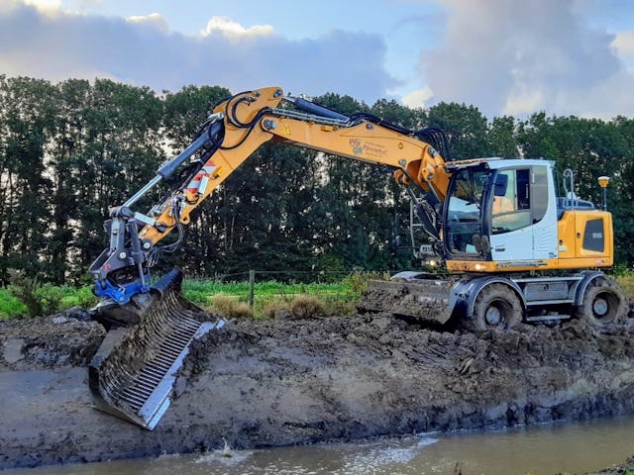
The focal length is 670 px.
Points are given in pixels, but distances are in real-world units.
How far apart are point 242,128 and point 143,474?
4.76 m

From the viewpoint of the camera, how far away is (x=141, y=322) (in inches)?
287

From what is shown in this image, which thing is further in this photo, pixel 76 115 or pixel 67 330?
pixel 76 115

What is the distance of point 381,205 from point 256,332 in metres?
23.9

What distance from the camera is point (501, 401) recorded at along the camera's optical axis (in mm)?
8078

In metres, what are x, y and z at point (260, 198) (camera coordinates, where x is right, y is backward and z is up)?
(-2.51, -29.70, 1.73)

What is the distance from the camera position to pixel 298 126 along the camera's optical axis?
9.76 m

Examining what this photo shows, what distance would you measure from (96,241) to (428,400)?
72.6ft

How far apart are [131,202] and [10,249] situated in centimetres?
2291

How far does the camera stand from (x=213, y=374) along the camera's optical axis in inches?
295

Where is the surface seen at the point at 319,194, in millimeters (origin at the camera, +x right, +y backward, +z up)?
(113, -30625, 1960)

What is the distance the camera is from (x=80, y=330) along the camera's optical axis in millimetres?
9695

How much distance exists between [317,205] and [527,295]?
20.1 metres

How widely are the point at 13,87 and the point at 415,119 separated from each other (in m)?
18.4

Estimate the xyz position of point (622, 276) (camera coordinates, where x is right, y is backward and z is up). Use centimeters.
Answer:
(853, -1878, -109)

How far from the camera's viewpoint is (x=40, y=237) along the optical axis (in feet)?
90.9

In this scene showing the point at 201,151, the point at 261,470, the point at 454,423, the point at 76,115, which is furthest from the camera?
the point at 76,115

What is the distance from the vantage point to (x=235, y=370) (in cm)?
766

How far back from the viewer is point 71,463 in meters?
6.39

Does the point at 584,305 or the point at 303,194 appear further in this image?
the point at 303,194

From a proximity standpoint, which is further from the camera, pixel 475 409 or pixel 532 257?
pixel 532 257

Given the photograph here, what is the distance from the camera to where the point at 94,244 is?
27453 millimetres

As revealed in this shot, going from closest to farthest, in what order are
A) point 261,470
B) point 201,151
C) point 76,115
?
1. point 261,470
2. point 201,151
3. point 76,115
